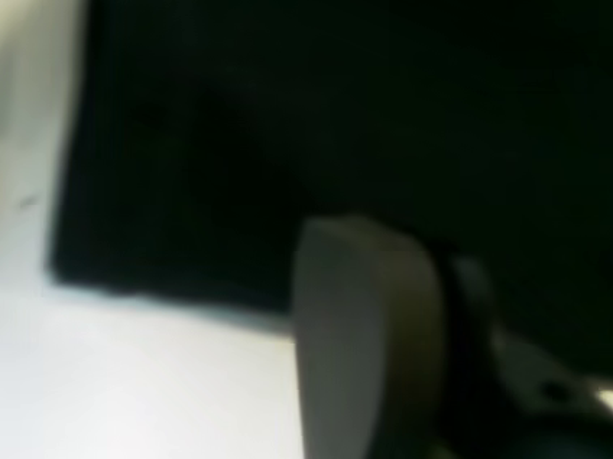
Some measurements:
Say whether the spot at [90, 220] is located less than 6.2 centimetres from the camera that shot this. True or false?
Answer:
False
Camera distance of the spot at [129, 234]? Report lengths in cm. Answer in a sentence.
Answer:
The distance between the camera and the spot at [129, 234] comes out to 15.7 centimetres.
Which one's nearer, the spot at [239, 289] or the spot at [524, 436]? Answer in a sentence.
Answer:
Of the spot at [239, 289] and the spot at [524, 436], nearest the camera position is the spot at [524, 436].
How far away does the spot at [116, 331] sit from the point where this was shot? Report lengths in cm. Answer in a sentence.
Answer:
Judging by eye, the spot at [116, 331] is 15.0 centimetres from the camera.
Is the spot at [362, 121] nearer to the camera than the spot at [412, 272], or the other way round? Answer in a sentence.
Answer:
The nearer to the camera, of the spot at [412, 272] and the spot at [362, 121], is the spot at [412, 272].
If you measured straight from the spot at [129, 234] to the spot at [362, 121] with a ruler, what would you get? Report lengths in cm. Reply in plain English.
Answer:
Straight-line distance, the spot at [129, 234] to the spot at [362, 121]: 5.1 centimetres.
Now find how far the spot at [90, 220] is from the spot at [239, 289]. Report lengths in cm. Answer in a sentence.
Answer:
The distance of the spot at [239, 289] from the spot at [90, 220] is about 3.3 centimetres.
